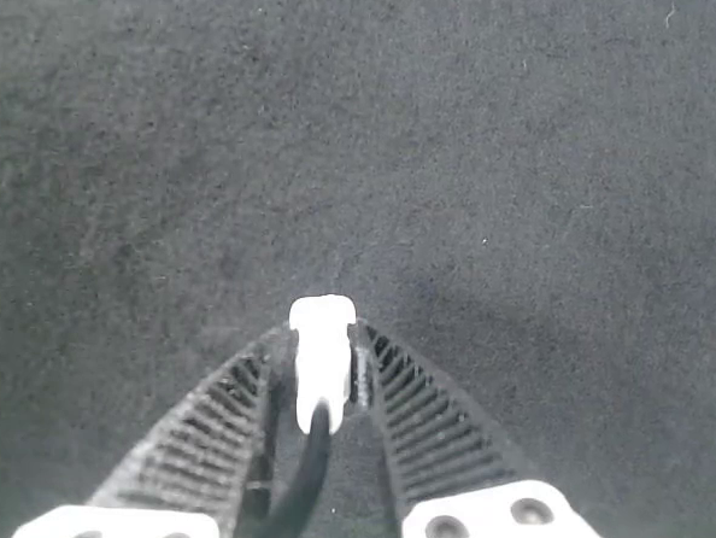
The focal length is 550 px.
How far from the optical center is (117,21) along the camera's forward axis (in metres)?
0.181

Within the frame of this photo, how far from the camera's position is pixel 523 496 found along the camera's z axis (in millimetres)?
79

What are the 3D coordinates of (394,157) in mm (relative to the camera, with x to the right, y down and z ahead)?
(12, -38, 186)

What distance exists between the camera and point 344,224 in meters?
0.183

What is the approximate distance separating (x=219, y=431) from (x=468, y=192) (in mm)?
125

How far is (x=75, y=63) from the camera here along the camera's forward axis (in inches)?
7.04

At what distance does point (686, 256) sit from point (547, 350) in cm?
6.0

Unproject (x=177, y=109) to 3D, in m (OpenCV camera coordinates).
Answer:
(-0.059, -0.052, 0.181)

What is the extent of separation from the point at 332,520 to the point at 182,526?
11.4 centimetres

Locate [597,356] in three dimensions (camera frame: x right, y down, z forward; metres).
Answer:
(0.082, 0.030, 0.188)

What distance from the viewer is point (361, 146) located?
18.5cm

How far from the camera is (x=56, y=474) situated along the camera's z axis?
171 millimetres

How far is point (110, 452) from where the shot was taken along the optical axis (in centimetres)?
17.3

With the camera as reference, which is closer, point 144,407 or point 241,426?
point 241,426

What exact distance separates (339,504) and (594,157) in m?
0.146

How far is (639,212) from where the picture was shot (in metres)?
0.192

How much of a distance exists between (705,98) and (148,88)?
194 mm

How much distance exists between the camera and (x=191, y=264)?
178 millimetres

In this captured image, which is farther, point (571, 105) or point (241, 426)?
point (571, 105)

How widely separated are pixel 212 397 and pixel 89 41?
0.140 m

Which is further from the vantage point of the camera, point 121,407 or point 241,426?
point 121,407
